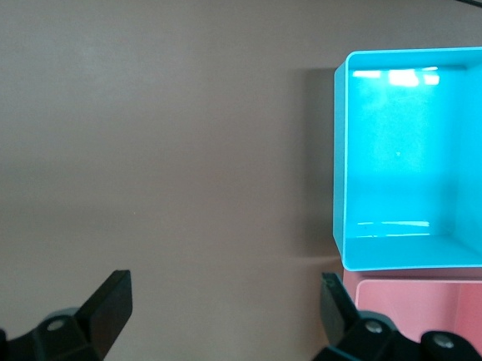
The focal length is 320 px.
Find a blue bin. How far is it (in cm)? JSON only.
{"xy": [424, 116], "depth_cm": 54.0}
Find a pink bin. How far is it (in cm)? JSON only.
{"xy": [463, 302], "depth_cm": 58.5}
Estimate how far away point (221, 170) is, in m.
0.557
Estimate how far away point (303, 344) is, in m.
0.613
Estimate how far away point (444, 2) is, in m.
0.508
